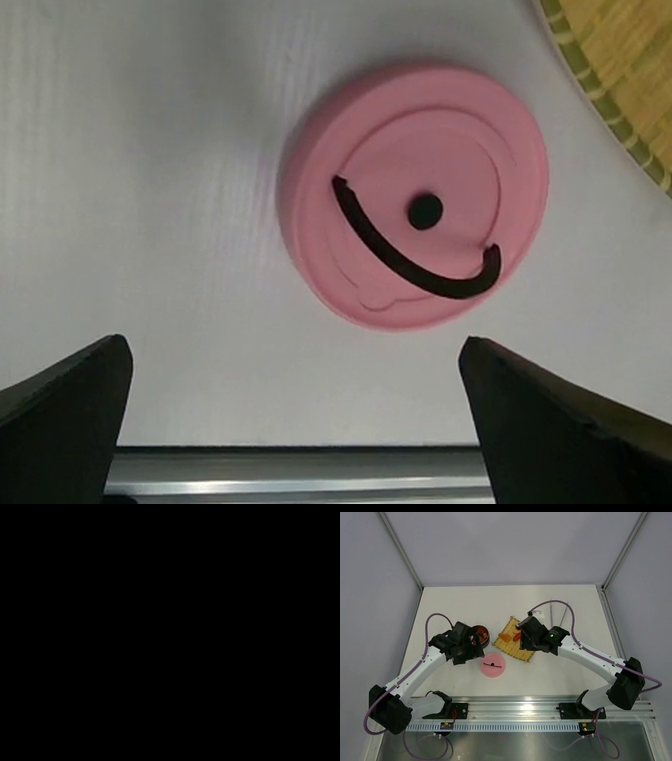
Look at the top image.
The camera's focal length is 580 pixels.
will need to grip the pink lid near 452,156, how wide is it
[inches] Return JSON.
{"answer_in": 5.0}

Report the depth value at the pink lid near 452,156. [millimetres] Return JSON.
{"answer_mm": 246}

